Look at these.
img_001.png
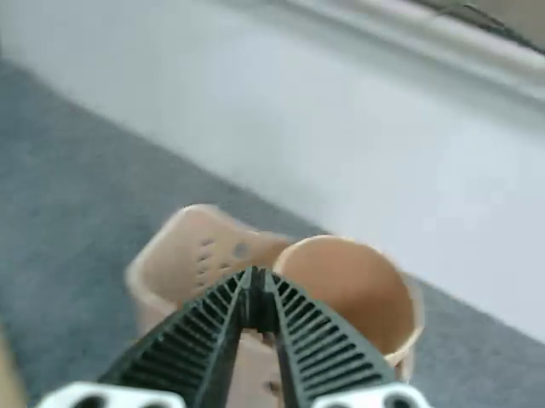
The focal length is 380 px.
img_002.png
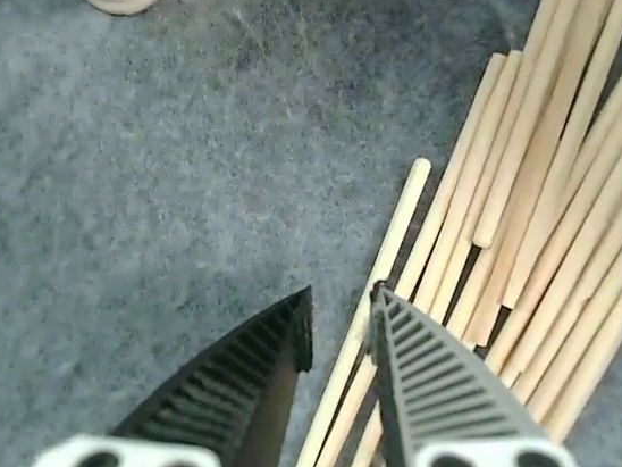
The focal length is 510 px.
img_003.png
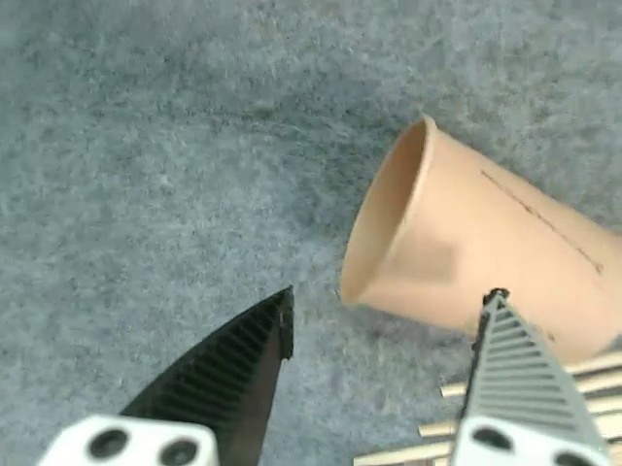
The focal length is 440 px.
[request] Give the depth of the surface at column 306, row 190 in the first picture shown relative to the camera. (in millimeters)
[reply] ~469 mm
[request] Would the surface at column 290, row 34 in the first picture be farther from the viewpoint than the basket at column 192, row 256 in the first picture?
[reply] yes
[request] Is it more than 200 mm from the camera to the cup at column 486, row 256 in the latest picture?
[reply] no
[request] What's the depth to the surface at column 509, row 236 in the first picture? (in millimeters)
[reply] ~383 mm
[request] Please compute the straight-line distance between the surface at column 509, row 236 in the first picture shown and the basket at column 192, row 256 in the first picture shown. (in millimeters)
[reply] ~312 mm
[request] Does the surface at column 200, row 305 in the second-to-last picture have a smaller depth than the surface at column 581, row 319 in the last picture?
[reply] no
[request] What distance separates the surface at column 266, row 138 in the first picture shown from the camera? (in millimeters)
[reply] ~454 mm
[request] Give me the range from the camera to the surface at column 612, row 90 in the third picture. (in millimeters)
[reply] ~177 mm
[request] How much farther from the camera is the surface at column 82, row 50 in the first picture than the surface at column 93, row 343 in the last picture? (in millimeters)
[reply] 273 mm
